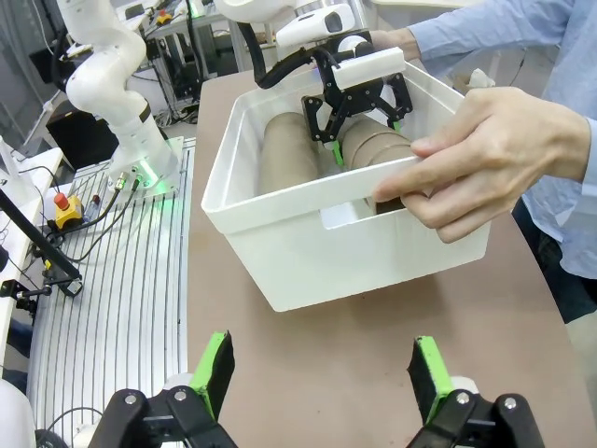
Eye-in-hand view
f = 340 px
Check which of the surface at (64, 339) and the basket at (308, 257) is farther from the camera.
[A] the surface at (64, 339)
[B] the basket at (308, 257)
A
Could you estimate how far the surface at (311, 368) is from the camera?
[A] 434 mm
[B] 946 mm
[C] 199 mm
A
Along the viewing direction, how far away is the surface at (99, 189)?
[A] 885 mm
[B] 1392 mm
A
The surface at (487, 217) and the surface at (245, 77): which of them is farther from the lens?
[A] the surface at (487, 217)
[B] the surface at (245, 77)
B
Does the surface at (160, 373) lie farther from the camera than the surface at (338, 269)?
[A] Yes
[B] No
A
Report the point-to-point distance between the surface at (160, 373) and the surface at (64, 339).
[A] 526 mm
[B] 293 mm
B
